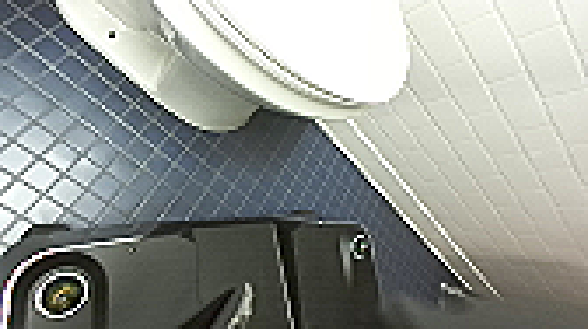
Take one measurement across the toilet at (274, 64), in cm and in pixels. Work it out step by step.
Real size ≈ 63.1 cm
Endpoints: (113, 64), (407, 64)
Apparent size = 407 - 113 = 294 px
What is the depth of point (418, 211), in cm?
125.5
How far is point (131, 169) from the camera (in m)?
0.720
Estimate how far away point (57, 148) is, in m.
0.649
